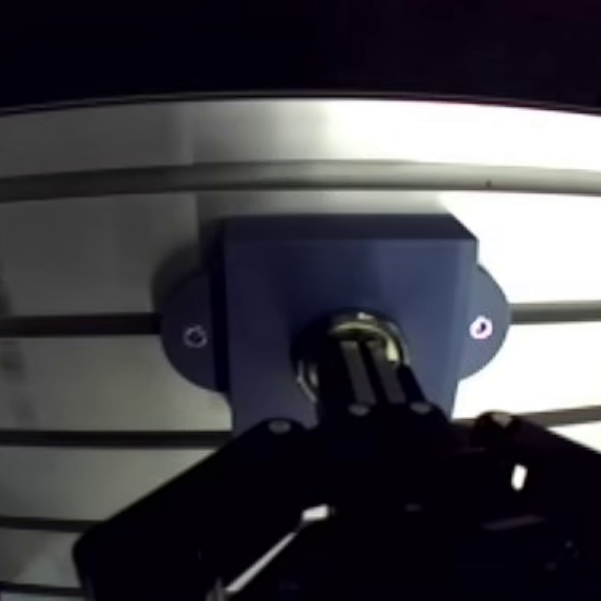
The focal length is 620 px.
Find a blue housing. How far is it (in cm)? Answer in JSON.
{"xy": [266, 296], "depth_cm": 17.7}
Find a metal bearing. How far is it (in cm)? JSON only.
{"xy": [354, 325], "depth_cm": 17.6}
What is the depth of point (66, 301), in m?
0.202
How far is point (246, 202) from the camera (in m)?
0.189
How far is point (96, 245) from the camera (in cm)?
19.4
